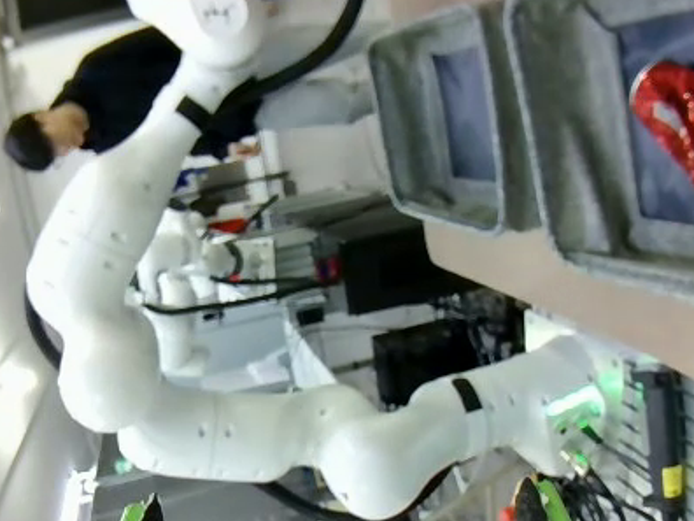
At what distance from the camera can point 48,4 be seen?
17.979ft

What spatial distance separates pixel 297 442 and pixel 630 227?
474mm

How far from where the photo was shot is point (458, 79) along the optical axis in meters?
0.75

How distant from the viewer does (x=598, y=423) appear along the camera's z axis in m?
0.81

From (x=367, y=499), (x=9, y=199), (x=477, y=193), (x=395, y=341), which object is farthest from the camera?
(x=9, y=199)

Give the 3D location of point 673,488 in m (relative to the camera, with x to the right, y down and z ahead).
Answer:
(0.393, 0.257, 0.664)

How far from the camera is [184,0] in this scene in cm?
59.8

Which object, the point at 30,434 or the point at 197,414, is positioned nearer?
the point at 197,414

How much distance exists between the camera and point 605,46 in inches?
18.63

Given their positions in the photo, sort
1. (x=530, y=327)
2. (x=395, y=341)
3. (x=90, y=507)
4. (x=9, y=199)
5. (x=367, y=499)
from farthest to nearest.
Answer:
1. (x=9, y=199)
2. (x=90, y=507)
3. (x=395, y=341)
4. (x=530, y=327)
5. (x=367, y=499)

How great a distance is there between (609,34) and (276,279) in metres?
1.79

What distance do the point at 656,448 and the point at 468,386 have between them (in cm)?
25.5

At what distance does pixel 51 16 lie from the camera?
5.51 meters

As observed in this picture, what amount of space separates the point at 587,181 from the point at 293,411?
0.46m

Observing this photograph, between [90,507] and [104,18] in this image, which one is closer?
[90,507]

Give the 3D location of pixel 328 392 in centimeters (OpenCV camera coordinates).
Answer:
(-2.3, 17.0, 82.8)

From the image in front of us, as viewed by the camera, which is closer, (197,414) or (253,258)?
(197,414)

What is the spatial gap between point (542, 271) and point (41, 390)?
4617 millimetres

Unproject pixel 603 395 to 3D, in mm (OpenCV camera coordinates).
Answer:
(348, 173, 810)

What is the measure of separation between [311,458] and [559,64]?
54.0 cm

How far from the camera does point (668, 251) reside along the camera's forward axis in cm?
46.0

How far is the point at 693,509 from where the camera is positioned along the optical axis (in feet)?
2.16

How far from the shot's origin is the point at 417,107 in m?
0.83
